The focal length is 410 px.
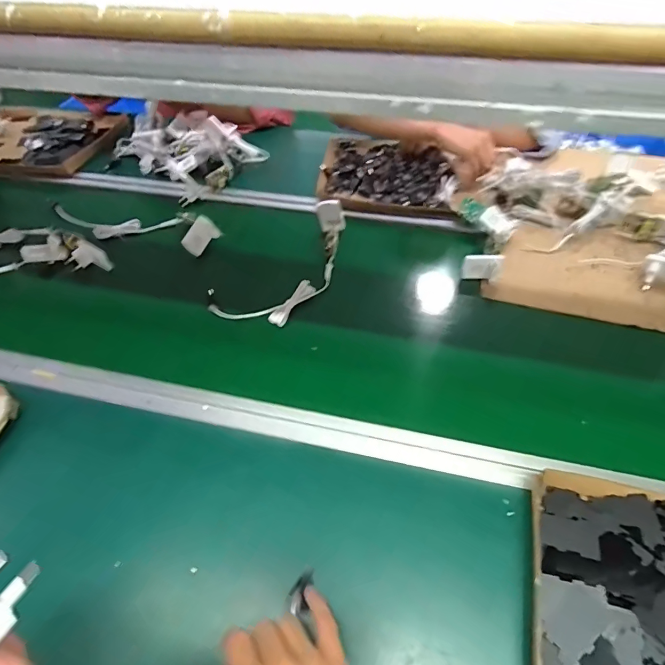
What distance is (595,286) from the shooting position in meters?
0.638

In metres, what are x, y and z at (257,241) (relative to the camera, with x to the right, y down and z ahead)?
(-0.134, -0.163, 0.733)

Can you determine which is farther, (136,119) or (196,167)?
(136,119)

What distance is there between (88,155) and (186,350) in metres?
0.548

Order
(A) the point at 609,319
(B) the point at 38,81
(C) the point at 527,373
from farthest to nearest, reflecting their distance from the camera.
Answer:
(C) the point at 527,373
(A) the point at 609,319
(B) the point at 38,81

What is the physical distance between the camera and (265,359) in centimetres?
83.9

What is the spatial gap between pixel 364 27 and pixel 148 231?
0.659 metres

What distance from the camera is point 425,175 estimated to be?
824mm

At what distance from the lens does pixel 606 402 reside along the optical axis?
2.870 ft

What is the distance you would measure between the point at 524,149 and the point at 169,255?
2.427 feet

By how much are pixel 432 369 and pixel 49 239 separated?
2.691ft

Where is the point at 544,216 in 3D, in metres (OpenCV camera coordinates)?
(0.362, -0.197, 0.697)

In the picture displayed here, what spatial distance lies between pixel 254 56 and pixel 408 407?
883 millimetres

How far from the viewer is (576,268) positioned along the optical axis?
0.659 metres

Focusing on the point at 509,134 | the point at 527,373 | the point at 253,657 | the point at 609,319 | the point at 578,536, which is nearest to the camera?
the point at 253,657

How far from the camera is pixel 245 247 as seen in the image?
72.9 cm

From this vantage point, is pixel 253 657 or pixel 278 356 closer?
pixel 253 657

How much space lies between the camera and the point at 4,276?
69.9 cm

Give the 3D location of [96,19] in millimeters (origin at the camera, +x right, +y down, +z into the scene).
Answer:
(-124, -165, 216)

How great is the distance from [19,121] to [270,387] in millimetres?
931

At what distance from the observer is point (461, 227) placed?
2.358 ft

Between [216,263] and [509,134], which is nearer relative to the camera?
[216,263]

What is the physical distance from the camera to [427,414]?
1012 mm
